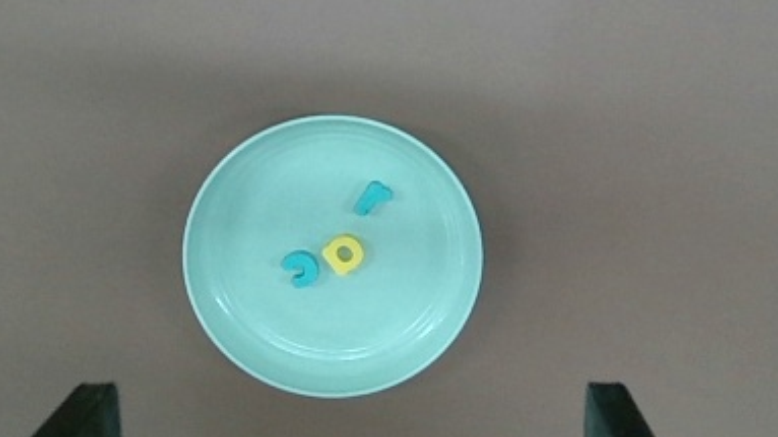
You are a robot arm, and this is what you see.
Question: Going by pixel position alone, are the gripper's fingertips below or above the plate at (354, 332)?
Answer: Below.

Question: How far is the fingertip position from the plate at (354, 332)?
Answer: About 40.0 cm.

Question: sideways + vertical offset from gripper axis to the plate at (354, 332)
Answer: Left: 2.5 cm; down: 13.2 cm.

